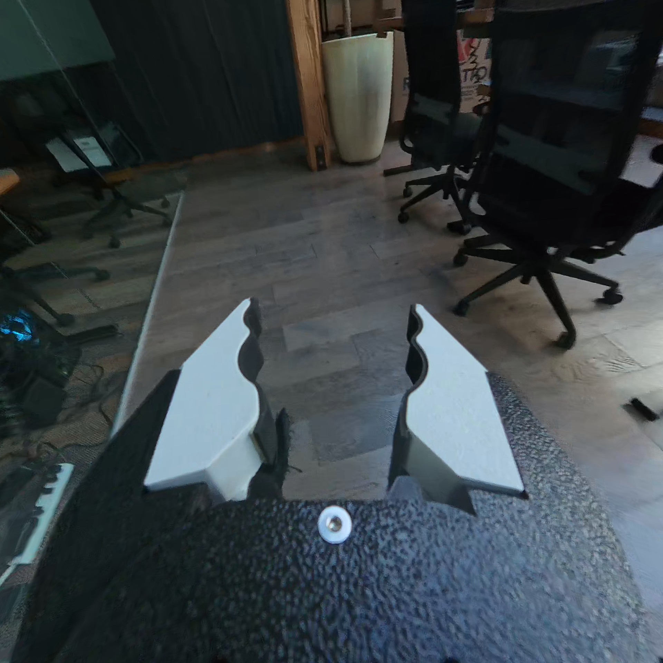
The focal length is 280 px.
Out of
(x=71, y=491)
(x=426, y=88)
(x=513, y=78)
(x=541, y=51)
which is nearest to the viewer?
(x=541, y=51)

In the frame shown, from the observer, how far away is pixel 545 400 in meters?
0.966

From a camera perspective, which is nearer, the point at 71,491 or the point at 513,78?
the point at 513,78

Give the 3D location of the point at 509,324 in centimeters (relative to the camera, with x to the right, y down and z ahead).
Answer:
(77.1, -2.9, 120.5)

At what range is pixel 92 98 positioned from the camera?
2114 mm

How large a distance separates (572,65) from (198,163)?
11.958 ft

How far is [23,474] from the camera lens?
3.052 ft

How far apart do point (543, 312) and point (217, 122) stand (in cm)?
374.4

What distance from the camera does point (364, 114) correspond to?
2350 millimetres

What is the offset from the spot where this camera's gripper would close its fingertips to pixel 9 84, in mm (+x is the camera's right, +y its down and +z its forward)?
(-1192, -899, 877)

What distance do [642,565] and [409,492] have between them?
3.589ft

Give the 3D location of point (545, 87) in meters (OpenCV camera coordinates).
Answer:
(0.557, -0.636, 0.725)

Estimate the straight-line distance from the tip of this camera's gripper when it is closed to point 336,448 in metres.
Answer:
0.879

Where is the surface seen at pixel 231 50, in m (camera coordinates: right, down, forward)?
(-1.009, -2.832, 2.808)

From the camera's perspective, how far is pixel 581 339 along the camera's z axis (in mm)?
1119

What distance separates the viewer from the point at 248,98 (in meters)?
3.087

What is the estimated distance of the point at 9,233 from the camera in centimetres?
115.0

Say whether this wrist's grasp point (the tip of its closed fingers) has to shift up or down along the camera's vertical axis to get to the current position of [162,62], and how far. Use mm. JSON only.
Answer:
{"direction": "up", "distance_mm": 2642}

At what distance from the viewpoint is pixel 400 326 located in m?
1.264

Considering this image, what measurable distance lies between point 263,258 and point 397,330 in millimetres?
999

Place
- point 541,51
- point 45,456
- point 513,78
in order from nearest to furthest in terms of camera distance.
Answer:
point 541,51
point 513,78
point 45,456

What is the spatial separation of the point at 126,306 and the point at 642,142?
13.579 ft

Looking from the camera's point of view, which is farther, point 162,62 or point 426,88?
point 162,62

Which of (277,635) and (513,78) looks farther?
(513,78)

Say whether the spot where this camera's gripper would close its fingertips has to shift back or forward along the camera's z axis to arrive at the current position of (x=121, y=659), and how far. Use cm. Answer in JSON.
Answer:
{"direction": "back", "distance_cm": 11.6}

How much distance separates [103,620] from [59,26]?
2429 millimetres

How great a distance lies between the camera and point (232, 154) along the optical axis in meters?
3.355
